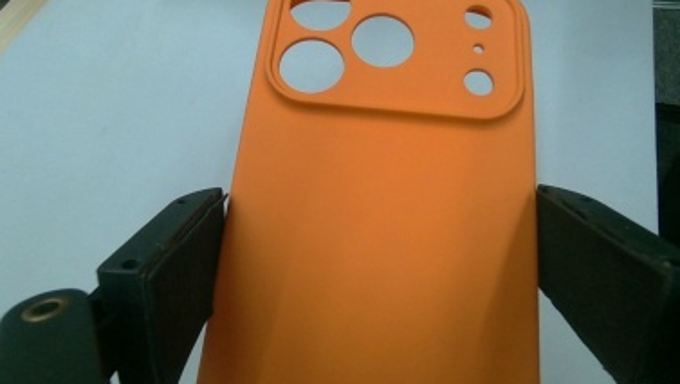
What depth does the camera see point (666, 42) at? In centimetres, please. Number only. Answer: 100.4
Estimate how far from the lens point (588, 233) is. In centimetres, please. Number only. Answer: 7.1
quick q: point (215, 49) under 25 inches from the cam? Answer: yes
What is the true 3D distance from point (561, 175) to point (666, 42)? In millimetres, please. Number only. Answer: 1143
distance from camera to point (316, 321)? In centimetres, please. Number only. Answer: 8.1
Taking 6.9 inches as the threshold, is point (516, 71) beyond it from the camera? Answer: no
